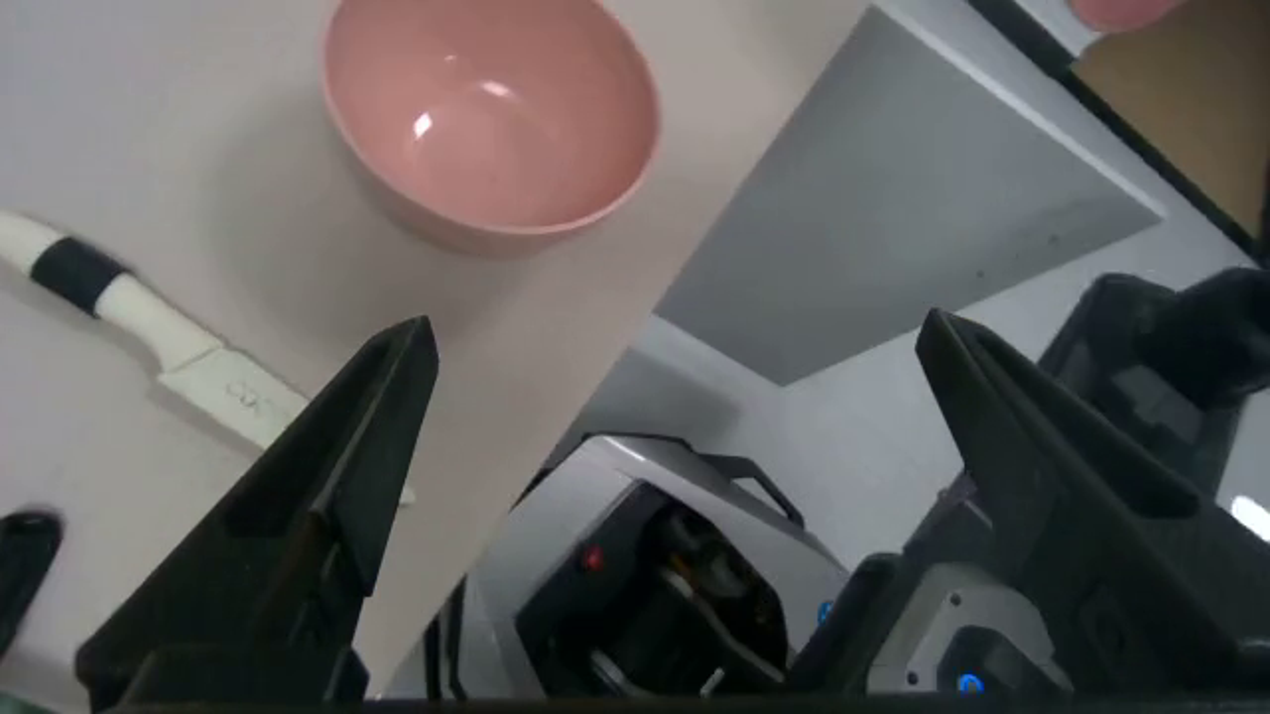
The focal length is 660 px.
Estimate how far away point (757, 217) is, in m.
0.859
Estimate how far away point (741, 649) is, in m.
0.946
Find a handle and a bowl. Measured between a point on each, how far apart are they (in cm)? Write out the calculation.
Handle: pixel (50, 256), depth ≈ 26.0 cm
Bowl: pixel (491, 92), depth ≈ 35.0 cm
Gap across the image ≈ 18.8 cm
Depth gap = 35.0 - 26.0 = 9.0 cm
Distance = sqrt(gap across the image^2 + depth gap^2) = sqrt(18.8^2 + 9.0^2) = 20.8 cm
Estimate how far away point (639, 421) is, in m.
1.188
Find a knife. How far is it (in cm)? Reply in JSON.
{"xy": [209, 373], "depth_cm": 27.2}
